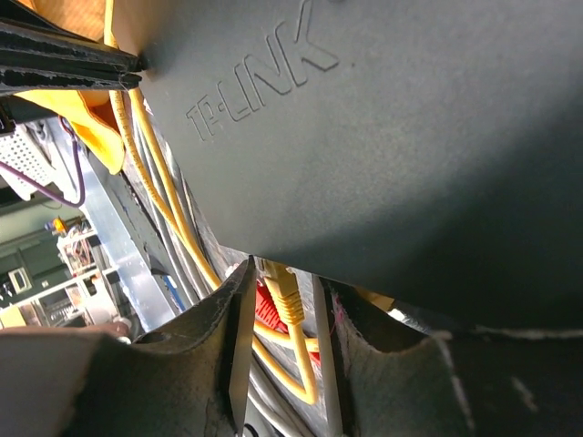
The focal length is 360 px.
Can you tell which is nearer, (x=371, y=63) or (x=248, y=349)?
(x=371, y=63)

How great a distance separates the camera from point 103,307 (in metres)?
1.011

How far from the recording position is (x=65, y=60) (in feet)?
0.362

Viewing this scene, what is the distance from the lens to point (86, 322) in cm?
100.8

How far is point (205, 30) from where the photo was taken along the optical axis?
79 millimetres

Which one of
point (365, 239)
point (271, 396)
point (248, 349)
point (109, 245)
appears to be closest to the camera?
point (365, 239)

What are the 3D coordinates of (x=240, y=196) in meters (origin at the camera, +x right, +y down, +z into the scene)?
(-0.015, -0.007, 0.110)

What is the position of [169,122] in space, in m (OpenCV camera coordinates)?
(-0.044, -0.036, 0.132)

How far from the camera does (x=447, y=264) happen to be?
5.4cm

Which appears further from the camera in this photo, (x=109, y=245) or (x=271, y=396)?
(x=109, y=245)

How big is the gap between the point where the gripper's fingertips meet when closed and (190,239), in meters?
0.117

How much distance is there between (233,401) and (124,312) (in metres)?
0.991

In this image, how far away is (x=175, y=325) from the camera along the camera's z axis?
82 mm

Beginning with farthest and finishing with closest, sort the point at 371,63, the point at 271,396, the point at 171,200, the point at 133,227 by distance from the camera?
the point at 133,227, the point at 271,396, the point at 171,200, the point at 371,63

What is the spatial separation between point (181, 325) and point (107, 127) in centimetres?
24.9

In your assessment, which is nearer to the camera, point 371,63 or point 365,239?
point 371,63

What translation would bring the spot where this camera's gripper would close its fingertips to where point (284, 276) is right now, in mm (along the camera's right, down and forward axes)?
(0, 2, -8)

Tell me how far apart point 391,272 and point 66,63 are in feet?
0.381

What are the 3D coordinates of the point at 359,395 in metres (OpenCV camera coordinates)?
(0.012, 0.030, 0.061)

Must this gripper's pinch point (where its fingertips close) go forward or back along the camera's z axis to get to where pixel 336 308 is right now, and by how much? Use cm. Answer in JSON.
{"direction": "back", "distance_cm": 5.4}

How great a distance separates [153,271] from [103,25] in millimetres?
271

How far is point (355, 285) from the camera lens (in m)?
0.080

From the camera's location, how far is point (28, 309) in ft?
10.239

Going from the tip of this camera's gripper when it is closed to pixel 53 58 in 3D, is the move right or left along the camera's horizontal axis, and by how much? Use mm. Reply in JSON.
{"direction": "left", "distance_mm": 71}

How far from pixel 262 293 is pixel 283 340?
27 millimetres

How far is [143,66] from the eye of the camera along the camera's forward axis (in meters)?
0.127

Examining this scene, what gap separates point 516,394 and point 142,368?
4.0 cm
